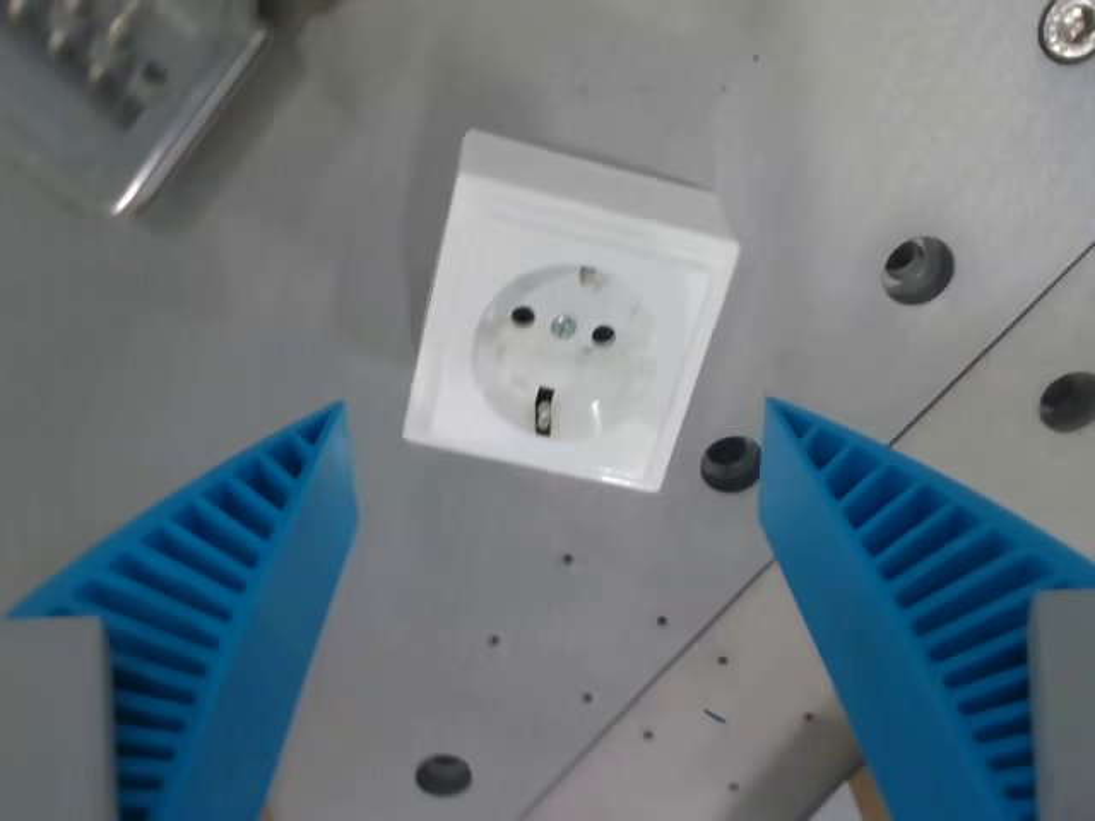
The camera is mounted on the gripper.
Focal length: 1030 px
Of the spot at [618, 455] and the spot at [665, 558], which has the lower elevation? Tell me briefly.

The spot at [665, 558] is lower.

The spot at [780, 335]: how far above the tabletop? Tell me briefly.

Its height is 0.0 centimeters.

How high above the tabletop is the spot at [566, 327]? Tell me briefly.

Its height is 3.3 centimeters.

